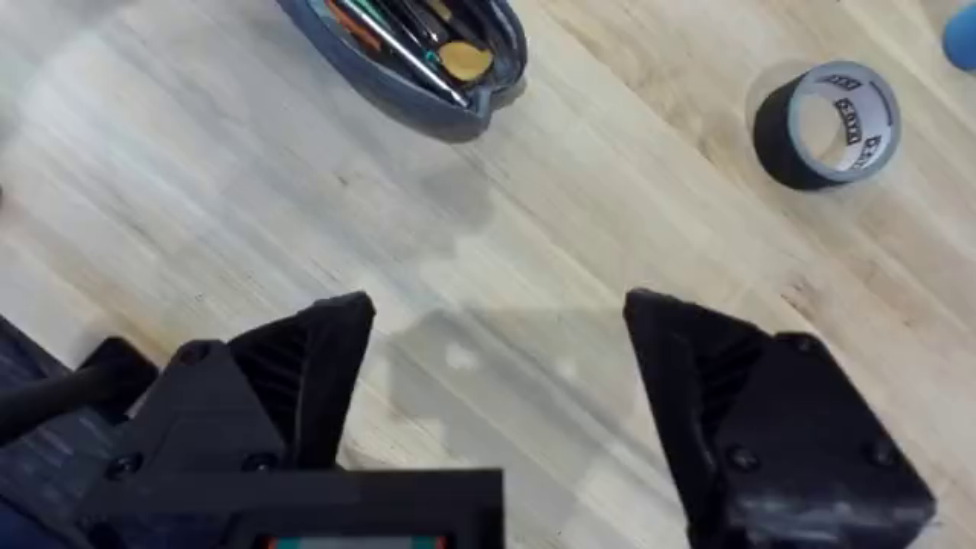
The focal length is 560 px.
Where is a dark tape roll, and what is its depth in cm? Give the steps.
Location: (845, 83)
Opposite edges: (808, 71), (845, 183)
Apparent size = √((845 - 808)² + (183 - 71)²) = 118 px
Physical size ≈ 8.9 cm
Distance = focal length × physical size / apparent size = 560 × 8.9 / 118 = 42.2 cm
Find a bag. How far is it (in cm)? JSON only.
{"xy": [394, 92], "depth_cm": 41.2}
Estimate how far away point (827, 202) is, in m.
0.47
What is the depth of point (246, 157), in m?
0.43
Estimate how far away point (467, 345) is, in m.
0.44
